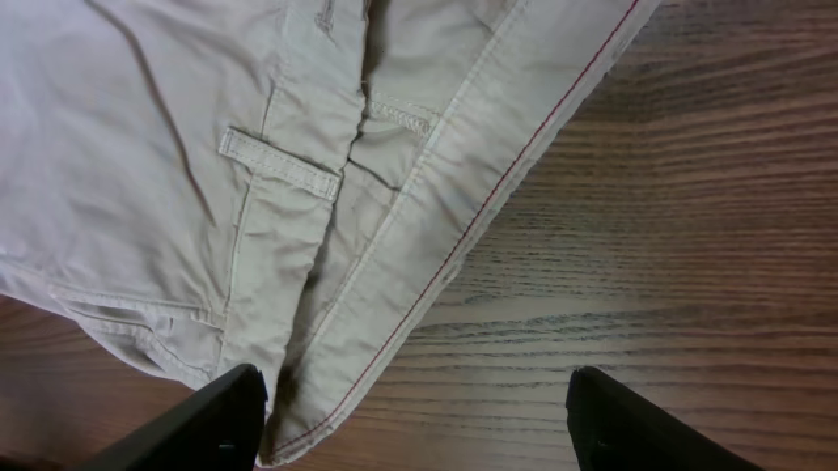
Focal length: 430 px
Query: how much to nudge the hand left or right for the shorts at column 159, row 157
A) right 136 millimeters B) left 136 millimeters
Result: B
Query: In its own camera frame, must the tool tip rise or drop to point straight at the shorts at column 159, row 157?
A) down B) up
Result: B
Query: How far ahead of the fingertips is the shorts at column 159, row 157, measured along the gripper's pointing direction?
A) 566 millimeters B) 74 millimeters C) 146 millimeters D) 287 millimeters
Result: C
